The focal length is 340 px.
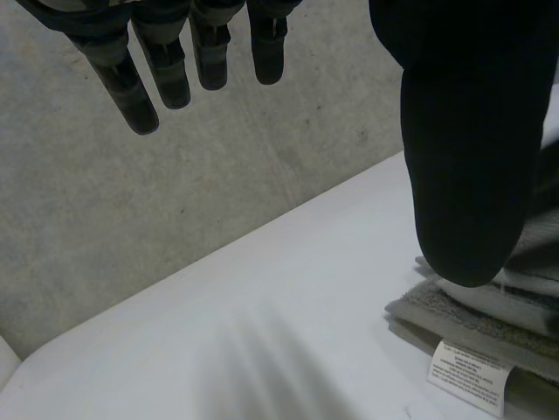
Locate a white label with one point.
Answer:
(466, 371)

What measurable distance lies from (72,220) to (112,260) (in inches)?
3.83

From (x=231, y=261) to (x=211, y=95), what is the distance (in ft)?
1.015

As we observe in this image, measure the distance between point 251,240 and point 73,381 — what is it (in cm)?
35.2

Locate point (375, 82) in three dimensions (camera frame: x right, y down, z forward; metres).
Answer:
(0.209, -0.287, 0.754)

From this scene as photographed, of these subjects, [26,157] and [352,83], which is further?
[352,83]

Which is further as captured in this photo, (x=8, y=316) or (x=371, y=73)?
(x=371, y=73)

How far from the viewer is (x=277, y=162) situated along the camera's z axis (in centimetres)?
70.3

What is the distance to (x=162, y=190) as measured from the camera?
0.634m

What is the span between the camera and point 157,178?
2.063 ft

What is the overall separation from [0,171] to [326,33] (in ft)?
2.104

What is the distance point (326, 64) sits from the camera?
709 mm

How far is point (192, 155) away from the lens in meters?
0.644

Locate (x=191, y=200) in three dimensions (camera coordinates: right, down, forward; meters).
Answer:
(-0.169, -0.023, 0.655)

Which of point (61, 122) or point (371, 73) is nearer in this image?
point (61, 122)

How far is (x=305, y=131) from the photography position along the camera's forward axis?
0.714 metres

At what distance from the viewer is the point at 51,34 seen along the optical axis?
54.5 cm

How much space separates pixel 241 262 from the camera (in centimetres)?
60.2
